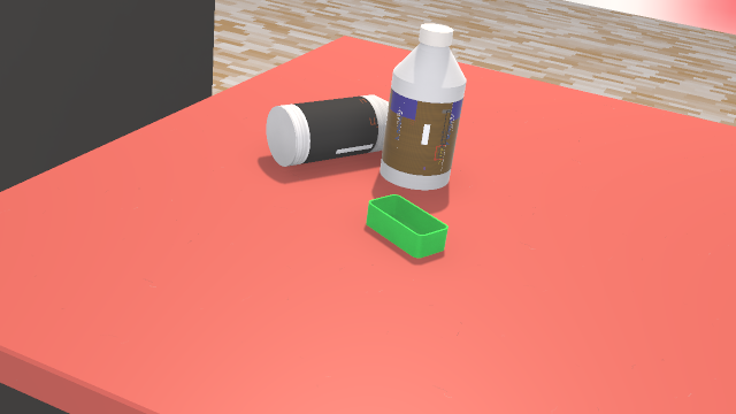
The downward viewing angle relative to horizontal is 26°.
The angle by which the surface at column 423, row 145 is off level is 90°.
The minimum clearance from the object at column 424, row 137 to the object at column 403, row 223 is 6.1cm.
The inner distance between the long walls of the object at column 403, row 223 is 3.1cm.
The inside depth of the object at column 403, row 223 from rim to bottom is 1.9cm.
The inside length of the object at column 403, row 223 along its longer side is 6.6cm.
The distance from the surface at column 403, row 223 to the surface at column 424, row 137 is 9.3cm.
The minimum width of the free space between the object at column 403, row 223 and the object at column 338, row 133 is 10.1cm.
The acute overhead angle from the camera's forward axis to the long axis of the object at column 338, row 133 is 52°.
